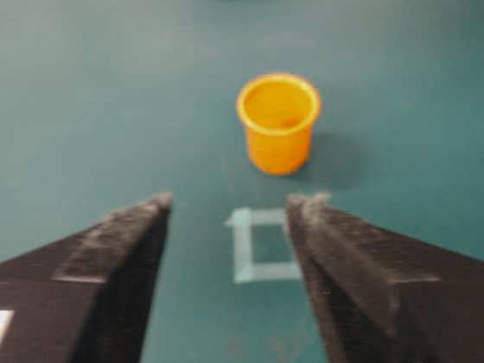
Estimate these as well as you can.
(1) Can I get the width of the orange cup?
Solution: Around 2.2 inches across.
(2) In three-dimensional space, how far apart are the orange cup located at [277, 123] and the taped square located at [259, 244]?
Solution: Around 4.0 inches, point to point.
